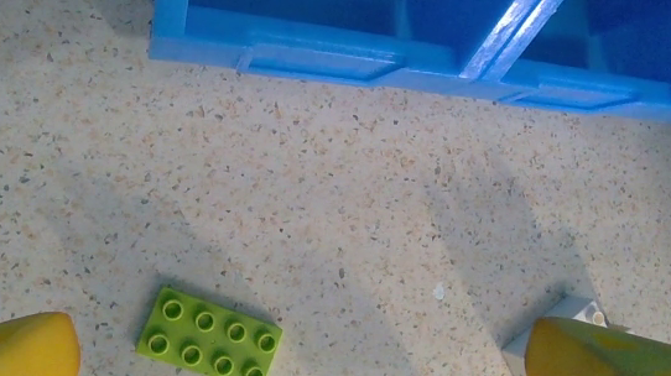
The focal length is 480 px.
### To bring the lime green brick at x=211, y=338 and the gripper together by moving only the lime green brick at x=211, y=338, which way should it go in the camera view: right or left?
right

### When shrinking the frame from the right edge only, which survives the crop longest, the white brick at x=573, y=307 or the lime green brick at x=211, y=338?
the lime green brick

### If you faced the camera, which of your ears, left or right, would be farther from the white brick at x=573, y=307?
right

